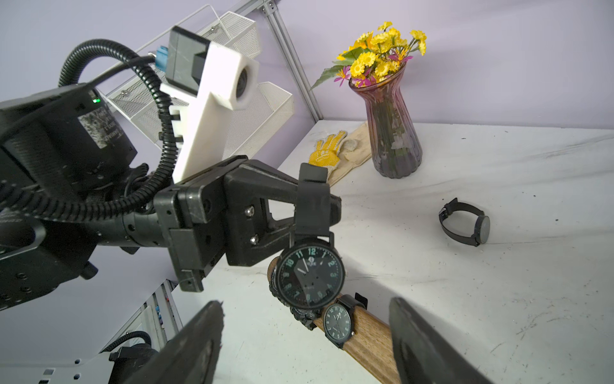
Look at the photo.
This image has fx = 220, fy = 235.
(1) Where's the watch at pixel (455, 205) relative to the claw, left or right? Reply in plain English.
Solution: Relative to the gripper, the watch at pixel (455, 205) is on the right.
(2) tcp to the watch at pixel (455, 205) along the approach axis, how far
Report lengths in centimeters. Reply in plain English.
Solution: The approach depth from the fingertips to the watch at pixel (455, 205) is about 25.6cm.
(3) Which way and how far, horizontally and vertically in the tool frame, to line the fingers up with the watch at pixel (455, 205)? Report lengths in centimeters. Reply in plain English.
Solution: The in-plane displacement from the gripper axis to the watch at pixel (455, 205) amounts to 25.8cm to the right and 10.3cm down.
